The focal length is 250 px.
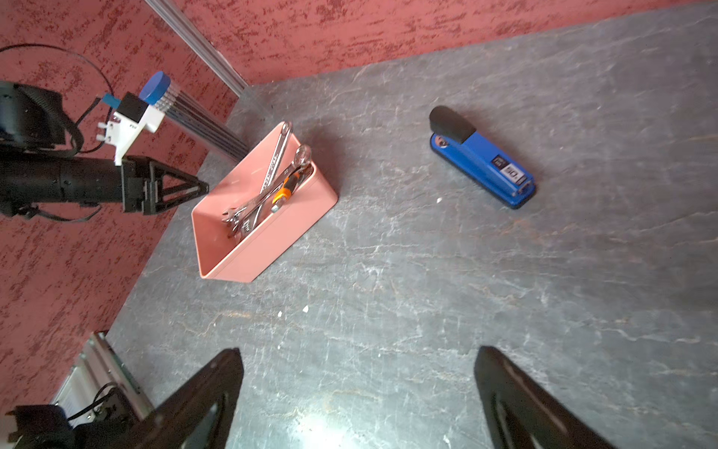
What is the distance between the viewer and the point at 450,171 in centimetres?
35.5

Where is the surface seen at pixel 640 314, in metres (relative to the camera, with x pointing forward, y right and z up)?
(0.221, 0.252, -0.078)

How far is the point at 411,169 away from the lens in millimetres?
386

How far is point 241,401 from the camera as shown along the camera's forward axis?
360 millimetres

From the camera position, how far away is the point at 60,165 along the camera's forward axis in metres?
0.307

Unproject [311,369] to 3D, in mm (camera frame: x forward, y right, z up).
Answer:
(332, -57, -184)

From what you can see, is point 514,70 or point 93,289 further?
point 93,289

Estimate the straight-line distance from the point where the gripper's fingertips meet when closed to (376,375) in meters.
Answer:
0.234

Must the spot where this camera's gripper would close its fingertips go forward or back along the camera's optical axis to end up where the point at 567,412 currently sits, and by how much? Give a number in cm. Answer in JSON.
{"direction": "back", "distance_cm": 3.2}

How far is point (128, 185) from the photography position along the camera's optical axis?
334 millimetres

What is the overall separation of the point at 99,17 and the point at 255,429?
0.804 meters

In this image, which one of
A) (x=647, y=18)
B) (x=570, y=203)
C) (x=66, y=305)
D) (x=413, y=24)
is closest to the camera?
(x=570, y=203)

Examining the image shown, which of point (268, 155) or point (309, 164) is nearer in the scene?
point (309, 164)

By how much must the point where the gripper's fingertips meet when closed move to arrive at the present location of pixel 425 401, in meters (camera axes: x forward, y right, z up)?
(0.170, 0.075, -0.127)

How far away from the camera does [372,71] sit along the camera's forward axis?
52.2 centimetres

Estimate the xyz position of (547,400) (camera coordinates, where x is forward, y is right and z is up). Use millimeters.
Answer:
(68, 53, -46)

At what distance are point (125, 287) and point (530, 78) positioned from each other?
3.139 feet

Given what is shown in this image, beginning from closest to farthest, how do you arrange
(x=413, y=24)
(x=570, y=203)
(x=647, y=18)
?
1. (x=570, y=203)
2. (x=647, y=18)
3. (x=413, y=24)

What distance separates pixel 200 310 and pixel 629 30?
0.761 metres

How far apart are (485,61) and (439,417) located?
463 millimetres

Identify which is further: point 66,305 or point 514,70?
point 66,305

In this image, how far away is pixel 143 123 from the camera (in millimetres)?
350

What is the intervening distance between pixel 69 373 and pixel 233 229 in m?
0.542

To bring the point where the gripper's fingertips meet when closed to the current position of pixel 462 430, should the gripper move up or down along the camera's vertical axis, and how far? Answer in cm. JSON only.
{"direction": "down", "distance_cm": 13.9}

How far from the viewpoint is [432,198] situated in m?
0.352

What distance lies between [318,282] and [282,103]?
18.12 inches

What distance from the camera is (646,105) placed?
0.280 metres
